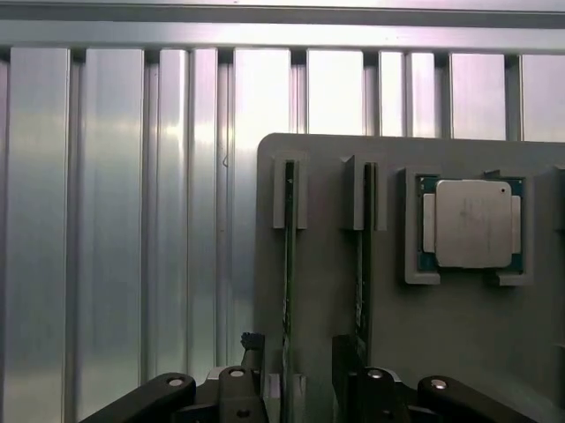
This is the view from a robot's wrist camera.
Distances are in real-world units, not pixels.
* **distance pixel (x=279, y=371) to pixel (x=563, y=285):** 156 mm
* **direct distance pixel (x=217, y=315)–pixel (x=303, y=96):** 128 mm
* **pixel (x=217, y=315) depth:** 185 mm
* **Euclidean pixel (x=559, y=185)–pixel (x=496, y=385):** 111 mm
